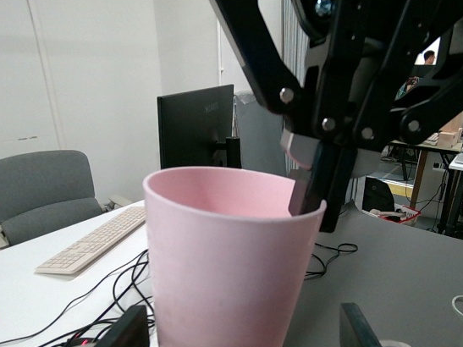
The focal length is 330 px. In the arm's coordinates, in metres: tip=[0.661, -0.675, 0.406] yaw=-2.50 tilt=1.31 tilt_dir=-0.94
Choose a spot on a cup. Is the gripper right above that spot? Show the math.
Cup: pixel (230, 300)
Spot straight below the gripper: (245, 333)
Gap right in the image ≈ -0.006 m
Gap up in the image ≈ -0.007 m, ignoring height (the point only appears above the landing spot because of the viewpoint)
Image right, in the arm's axes = (cos(yaw), sin(yaw)) = (cos(-2.50), sin(-2.50)) = (-0.801, -0.598)
Image up, in the arm's axes = (-sin(yaw), cos(yaw)) = (0.598, -0.801)
Move = gap right × image right + gap up × image up = -0.006 × (-0.801, -0.598) + (-0.007) × (0.598, -0.801) = (0.001, 0.009) m
Goal = tip + move = (0.661, -0.675) + (0.001, 0.009) = (0.662, -0.666) m
Length of the move = √(0.001² + 0.009²) = 0.009 m
Lined up (within 0.02 m)? 0.009 < 0.02, so yes
